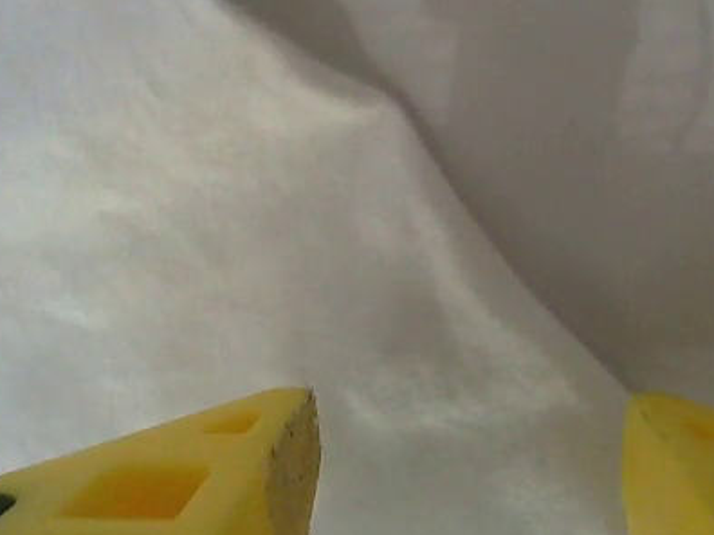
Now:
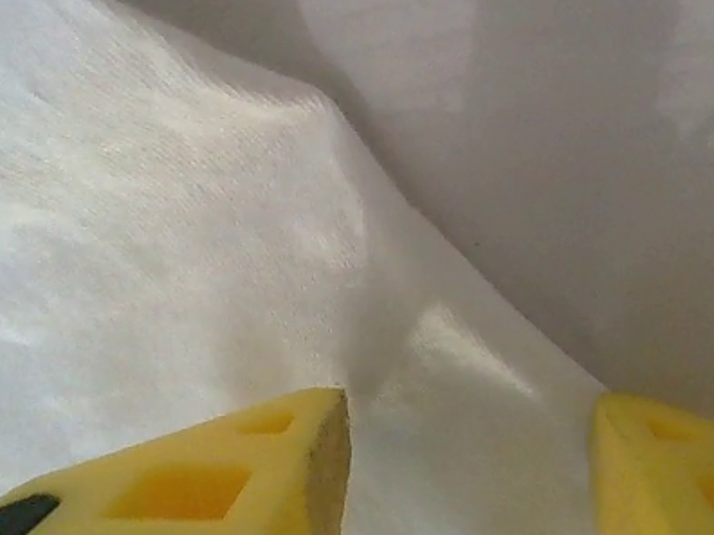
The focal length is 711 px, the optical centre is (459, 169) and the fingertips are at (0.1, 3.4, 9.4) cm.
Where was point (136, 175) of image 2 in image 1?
[217, 168]
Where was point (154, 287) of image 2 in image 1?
[218, 274]
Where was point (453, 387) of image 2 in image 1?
[487, 378]
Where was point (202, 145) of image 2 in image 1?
[280, 141]
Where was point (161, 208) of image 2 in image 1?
[233, 199]
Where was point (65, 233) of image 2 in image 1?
[145, 220]
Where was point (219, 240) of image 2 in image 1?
[281, 232]
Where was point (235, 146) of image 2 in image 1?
[308, 144]
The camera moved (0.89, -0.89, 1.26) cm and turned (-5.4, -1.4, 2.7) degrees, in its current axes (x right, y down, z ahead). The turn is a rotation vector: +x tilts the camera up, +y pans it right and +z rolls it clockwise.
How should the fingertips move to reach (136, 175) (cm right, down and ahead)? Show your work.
Match in image 1: (217, 168)
Lens distortion: small
With the camera's turn undone = (217, 168) rotated by (5.4, 1.4, -2.7) degrees = (234, 112)
Disparity in x = 234 − 136 = 98 px
Pixels from centre = 234 − 459 = -225 px
Depth = (focal length × move right − pixels from centre × move ahead) / disparity = (711 × 0.89 − (-225) × 1.26) / 98 = (632.79 − (-283.5)) / 98 = 916.29 / 98 = 9.3 cm
Right of the camera = (x − centre x) × depth / focal length = (136 − 459) × 9.3 / 711 = -4.2 cm
Down from the camera = (y − centre y) × depth / focal length = (175 − 169) × 9.3 / 711 = 0.1 cm
From the fingertips = (right, down, depth) − fingertips = (-4.2, 0.1, 9.3) − (0.1, 3.4, 9.4) = (-4.3, -3.3, -0.1) cm
If I closed now, would that point be between the fingertips? no
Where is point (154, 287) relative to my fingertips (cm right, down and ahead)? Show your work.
Match in image 1: (218, 274)
Lens distortion: small
With the camera's turn undone = (218, 274) rotated by (5.4, 1.4, -2.7) degrees = (243, 216)
Disparity in x = 243 − 154 = 89 px
Pixels from centre = 243 − 459 = -216 px
Depth = (focal length × move right − pixels from centre × move ahead) / disparity = (711 × 0.89 − (-216) × 1.26) / 89 = (632.79 − (-272.16)) / 89 = 904.95 / 89 = 10.2 cm
Right of the camera = (x − centre x) × depth / focal length = (154 − 459) × 10.2 / 711 = -4.4 cm
Down from the camera = (y − centre y) × depth / focal length = (287 − 169) × 10.2 / 711 = 1.7 cm
From the fingertips = (right, down, depth) − fingertips = (-4.4, 1.7, 10.2) − (0.1, 3.4, 9.4) = (-4.5, -1.7, 0.8) cm
If I closed now, would that point be between the fingertips? maybe
